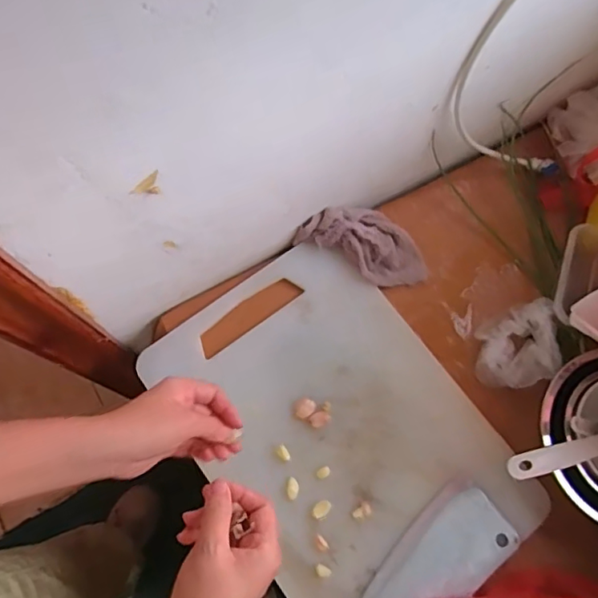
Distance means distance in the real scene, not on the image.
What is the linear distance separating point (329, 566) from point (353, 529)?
0.133 ft

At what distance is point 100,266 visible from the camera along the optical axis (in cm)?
45.5

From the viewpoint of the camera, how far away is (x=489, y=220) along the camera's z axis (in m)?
0.677

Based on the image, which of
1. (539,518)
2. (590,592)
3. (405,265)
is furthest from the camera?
(405,265)

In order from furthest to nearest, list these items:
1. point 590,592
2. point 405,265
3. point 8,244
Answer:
1. point 405,265
2. point 590,592
3. point 8,244

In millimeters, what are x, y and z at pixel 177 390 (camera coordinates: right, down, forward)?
(-103, 78, 464)

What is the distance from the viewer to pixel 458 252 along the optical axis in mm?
673

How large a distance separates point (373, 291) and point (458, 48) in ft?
0.858

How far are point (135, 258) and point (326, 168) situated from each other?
0.195m

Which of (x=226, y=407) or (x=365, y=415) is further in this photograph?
(x=365, y=415)

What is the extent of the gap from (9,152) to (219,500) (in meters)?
0.266

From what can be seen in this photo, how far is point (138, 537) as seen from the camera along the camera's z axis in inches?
49.70

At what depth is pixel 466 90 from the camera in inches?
21.04

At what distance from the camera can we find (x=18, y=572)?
2.181 ft

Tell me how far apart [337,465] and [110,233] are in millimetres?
318

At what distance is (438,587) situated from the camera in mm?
526

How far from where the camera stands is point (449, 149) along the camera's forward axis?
64.0 centimetres

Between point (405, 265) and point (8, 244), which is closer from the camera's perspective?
point (8, 244)

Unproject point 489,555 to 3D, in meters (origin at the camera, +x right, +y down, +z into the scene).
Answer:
(0.186, 0.250, 0.536)

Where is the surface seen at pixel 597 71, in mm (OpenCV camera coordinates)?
(341, -260, 627)

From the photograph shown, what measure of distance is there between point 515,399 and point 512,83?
32.9cm

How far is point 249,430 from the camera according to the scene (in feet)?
1.855
